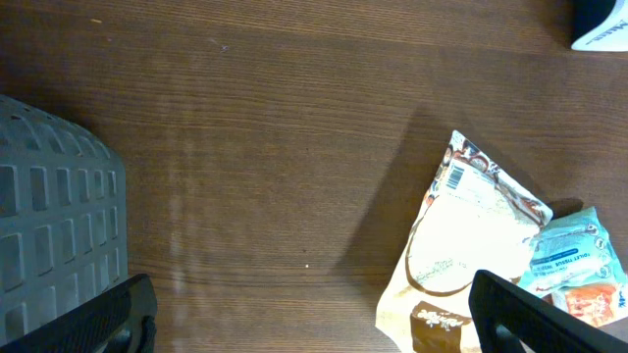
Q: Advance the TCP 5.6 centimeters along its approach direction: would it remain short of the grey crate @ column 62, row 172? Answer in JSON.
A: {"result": true}
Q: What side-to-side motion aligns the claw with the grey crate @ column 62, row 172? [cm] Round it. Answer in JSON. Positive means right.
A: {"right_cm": -17}
